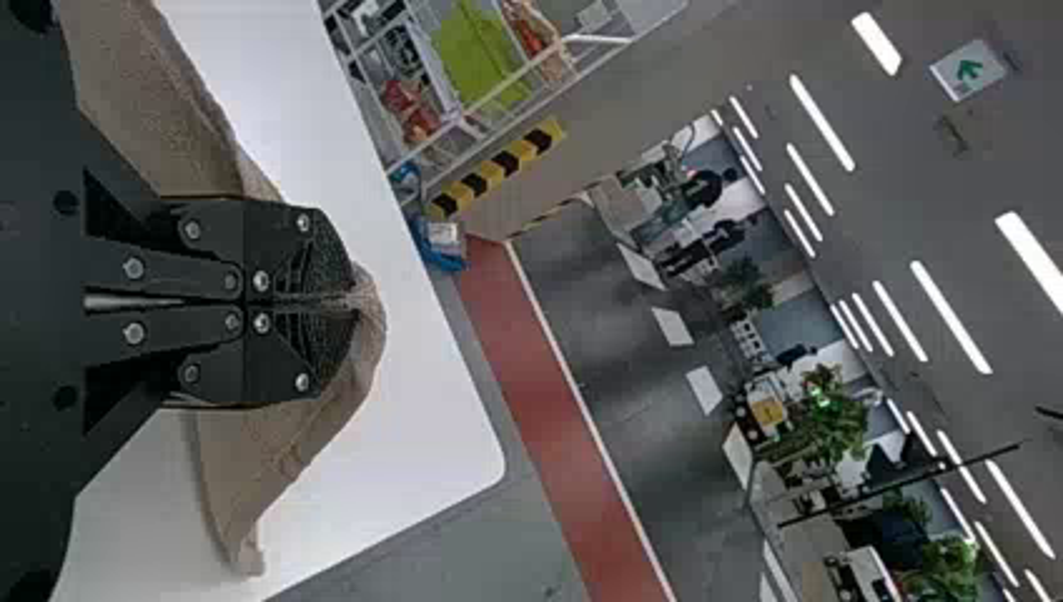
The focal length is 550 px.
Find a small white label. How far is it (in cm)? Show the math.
Pixel: (971, 68)
Opposite edges: (959, 51), (980, 88)
Span in the image = √((980 − 959)² + (88 − 51)²) = 43 px
True span ≈ 20.9 cm
Depth = focal length × true span / span in the image = 550 × 20.9 / 43 = 267.3 cm
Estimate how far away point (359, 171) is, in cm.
75.8
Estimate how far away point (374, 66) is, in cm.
238.7
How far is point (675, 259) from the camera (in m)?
8.671
